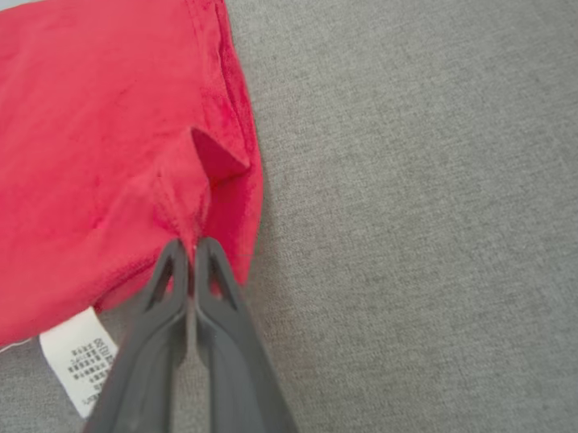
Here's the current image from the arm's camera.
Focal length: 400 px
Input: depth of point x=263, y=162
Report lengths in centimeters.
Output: 18.7
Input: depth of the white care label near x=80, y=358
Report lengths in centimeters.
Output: 11.4
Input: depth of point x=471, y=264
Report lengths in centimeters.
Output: 15.6
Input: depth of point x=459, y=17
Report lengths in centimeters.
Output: 20.9
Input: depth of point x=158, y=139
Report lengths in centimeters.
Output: 19.6
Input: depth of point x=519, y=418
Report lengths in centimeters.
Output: 13.5
